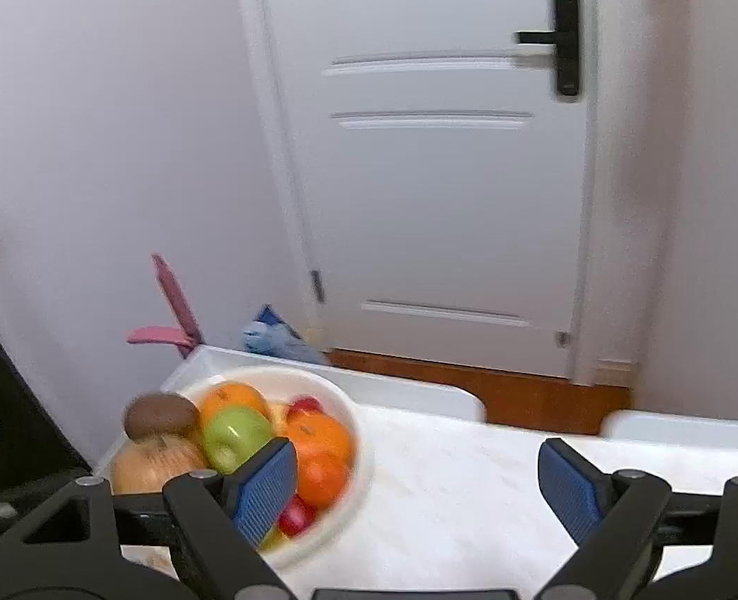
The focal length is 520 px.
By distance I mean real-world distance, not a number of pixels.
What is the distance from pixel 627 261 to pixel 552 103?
0.438m

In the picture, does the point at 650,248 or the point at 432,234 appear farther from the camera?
the point at 432,234

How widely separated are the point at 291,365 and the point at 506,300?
1034mm

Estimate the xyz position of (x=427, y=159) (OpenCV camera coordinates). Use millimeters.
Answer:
(139, -345, 1243)

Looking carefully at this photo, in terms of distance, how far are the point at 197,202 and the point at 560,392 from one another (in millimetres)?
1118

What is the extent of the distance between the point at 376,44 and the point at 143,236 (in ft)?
2.217

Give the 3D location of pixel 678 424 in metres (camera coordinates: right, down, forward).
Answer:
(0.238, 0.095, 0.345)

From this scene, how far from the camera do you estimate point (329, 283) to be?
1584 millimetres

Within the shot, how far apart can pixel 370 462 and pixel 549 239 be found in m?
0.988

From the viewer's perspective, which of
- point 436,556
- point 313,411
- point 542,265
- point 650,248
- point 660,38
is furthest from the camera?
point 542,265

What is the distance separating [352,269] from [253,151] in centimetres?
44.9

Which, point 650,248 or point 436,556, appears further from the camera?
point 650,248

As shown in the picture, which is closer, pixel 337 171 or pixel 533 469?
pixel 533 469

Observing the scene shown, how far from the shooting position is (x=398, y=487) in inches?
15.04

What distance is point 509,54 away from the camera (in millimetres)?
1025

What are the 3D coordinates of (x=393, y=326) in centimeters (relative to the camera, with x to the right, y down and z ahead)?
(7.6, 7.9, 159.1)

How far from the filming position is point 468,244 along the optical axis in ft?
4.395

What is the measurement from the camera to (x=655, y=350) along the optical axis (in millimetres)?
1112

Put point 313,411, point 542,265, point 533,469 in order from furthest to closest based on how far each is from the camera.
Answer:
point 542,265
point 313,411
point 533,469

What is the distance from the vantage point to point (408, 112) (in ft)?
3.913

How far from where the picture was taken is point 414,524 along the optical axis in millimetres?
352

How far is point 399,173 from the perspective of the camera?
1.293 m

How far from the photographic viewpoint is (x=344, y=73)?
46.97 inches
